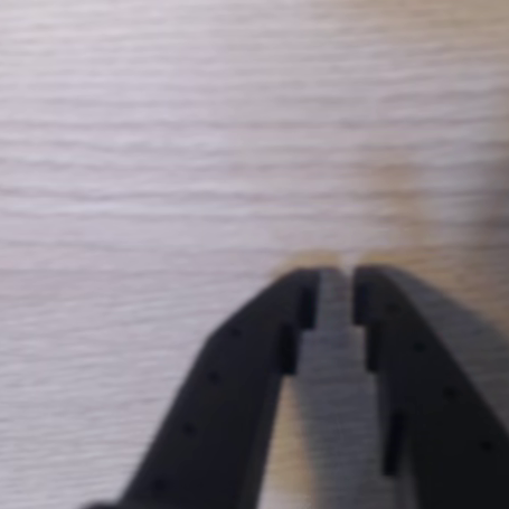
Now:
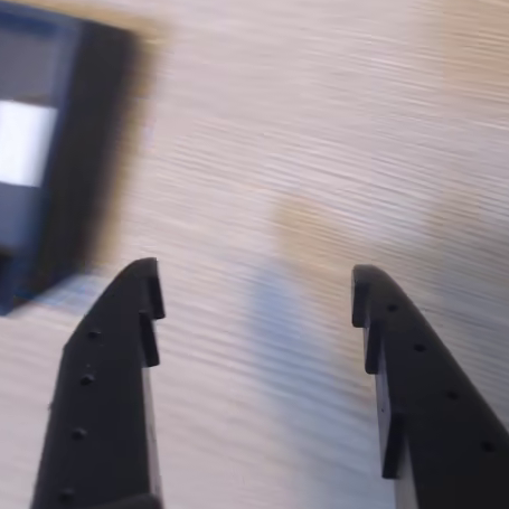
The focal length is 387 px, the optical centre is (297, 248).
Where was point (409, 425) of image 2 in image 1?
on the gripper
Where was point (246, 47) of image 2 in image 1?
out of view
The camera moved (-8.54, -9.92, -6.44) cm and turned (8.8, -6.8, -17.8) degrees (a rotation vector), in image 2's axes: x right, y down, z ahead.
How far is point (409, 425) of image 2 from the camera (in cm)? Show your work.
Match in image 1: it moves with the camera, so can't triangulate
Depth by eye: about 6.8 cm
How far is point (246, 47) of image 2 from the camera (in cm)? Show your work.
Match in image 1: out of view, so can't triangulate
Depth by eye: about 15.6 cm
